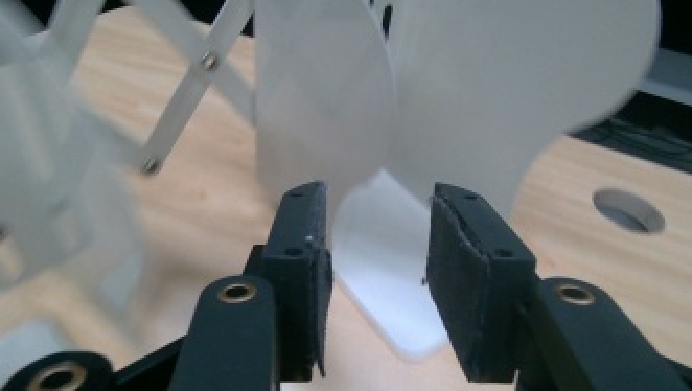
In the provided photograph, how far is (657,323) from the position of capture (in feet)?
0.82

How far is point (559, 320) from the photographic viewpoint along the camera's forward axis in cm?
6.3

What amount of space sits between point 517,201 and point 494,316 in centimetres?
26.7

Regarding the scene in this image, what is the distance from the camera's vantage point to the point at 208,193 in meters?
0.29

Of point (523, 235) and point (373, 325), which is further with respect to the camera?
point (523, 235)

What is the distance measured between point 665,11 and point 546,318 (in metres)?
1.83

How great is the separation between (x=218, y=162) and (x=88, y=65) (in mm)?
189

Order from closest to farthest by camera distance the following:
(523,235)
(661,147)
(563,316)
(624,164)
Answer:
(563,316) → (523,235) → (624,164) → (661,147)

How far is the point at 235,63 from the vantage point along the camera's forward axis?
1.444 ft

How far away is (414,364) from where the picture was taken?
0.21 metres

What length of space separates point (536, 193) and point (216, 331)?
31.5 cm

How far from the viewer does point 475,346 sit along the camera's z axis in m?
0.08

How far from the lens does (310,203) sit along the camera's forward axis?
9.4 cm

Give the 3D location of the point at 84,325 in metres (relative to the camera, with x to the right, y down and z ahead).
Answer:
(-0.123, 0.061, 0.210)

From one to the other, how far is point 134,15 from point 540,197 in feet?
1.51

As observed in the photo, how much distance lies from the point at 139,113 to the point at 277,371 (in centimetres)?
34.1

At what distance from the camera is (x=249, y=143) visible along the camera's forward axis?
1.115ft

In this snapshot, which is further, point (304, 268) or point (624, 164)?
point (624, 164)

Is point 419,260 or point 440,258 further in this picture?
point 419,260

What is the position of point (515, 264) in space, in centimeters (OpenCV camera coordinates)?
(2.7, 1.1, 7.3)

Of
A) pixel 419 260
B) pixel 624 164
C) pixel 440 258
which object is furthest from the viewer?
pixel 624 164

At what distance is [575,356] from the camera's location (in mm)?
56

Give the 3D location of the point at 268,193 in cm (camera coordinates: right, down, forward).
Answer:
(-5.0, -0.1, 29.1)
